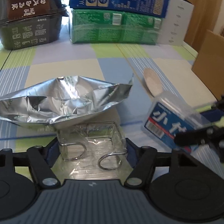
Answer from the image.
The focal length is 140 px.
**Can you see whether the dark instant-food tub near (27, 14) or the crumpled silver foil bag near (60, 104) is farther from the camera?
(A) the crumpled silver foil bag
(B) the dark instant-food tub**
(B) the dark instant-food tub

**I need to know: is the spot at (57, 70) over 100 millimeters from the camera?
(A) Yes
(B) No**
(A) Yes

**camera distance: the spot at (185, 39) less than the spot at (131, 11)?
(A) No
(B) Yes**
(A) No

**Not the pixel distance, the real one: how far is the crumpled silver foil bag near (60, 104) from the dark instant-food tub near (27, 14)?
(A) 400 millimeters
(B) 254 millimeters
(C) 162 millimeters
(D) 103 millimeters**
(B) 254 millimeters

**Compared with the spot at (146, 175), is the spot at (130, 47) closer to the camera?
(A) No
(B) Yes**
(A) No

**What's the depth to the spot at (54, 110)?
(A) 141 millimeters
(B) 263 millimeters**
(A) 141 millimeters

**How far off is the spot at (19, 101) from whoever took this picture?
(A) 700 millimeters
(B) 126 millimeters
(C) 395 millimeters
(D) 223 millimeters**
(B) 126 millimeters

